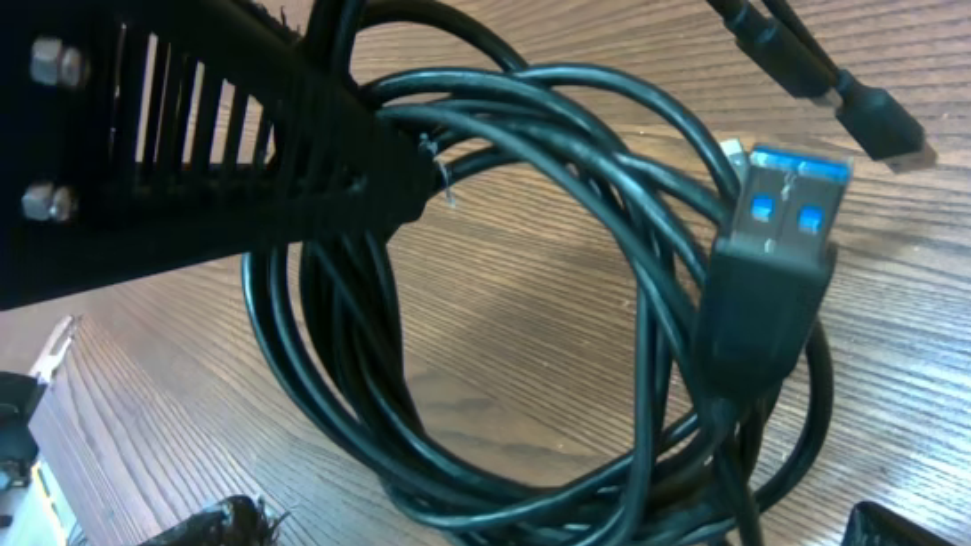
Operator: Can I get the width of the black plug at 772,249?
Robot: about 1.5 centimetres
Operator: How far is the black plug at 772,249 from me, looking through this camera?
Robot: about 7.7 centimetres
